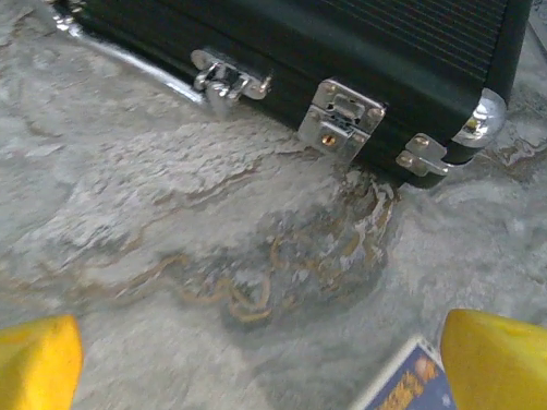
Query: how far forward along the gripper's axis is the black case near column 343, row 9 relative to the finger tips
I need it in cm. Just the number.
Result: 10.4
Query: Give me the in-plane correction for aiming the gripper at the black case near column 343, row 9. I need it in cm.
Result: right by 3.2, then up by 5.9
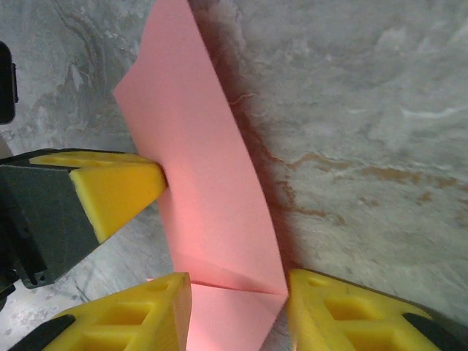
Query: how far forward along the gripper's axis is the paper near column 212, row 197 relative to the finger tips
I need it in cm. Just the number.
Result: 3.0
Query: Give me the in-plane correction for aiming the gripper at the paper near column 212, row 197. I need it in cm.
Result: left by 1.0, then up by 1.5
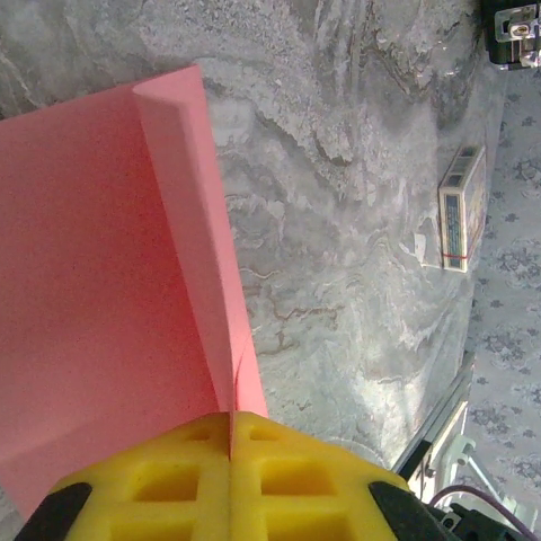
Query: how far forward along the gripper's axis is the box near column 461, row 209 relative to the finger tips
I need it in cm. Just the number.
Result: 25.6
